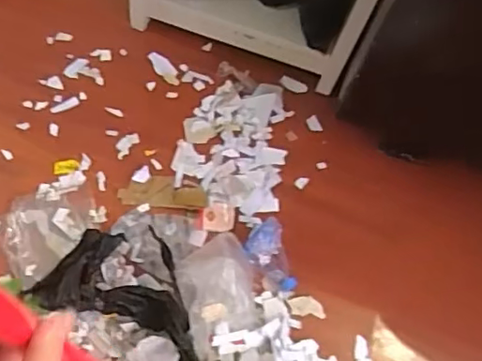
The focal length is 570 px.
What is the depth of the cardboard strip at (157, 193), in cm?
126.2
